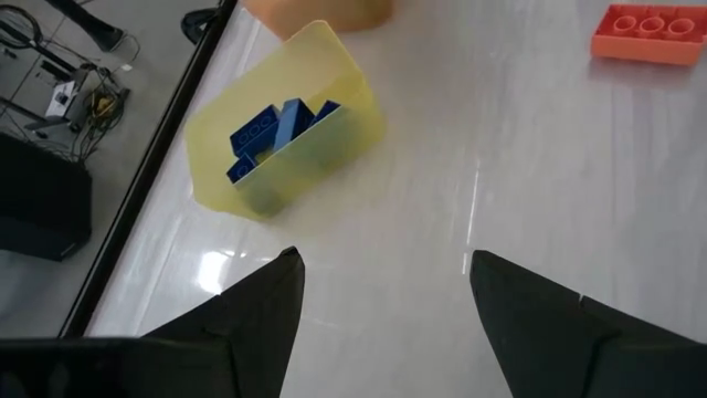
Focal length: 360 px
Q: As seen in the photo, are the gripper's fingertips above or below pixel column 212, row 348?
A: above
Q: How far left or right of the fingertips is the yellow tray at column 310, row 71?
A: 6.1 centimeters left
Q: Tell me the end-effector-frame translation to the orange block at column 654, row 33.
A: 19.1 centimeters right, 8.1 centimeters up and 16.8 centimeters forward
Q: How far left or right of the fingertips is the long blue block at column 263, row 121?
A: 11.3 centimeters left
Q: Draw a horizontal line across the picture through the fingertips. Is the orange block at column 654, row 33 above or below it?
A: above
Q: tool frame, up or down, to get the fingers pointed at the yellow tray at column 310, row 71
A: up
